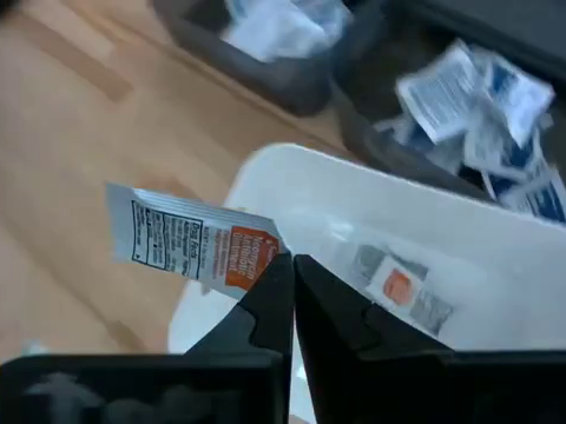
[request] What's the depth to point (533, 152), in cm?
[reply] Roughly 24.9 cm from the viewpoint.
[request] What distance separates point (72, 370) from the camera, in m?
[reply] Its depth is about 0.033 m.
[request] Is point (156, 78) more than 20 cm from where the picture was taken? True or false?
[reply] True
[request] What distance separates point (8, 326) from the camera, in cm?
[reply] Depth: 29.0 cm.
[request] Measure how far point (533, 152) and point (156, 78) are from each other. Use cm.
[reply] About 30.2 cm, straight-line.
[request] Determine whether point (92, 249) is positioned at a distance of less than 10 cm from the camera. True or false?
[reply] False
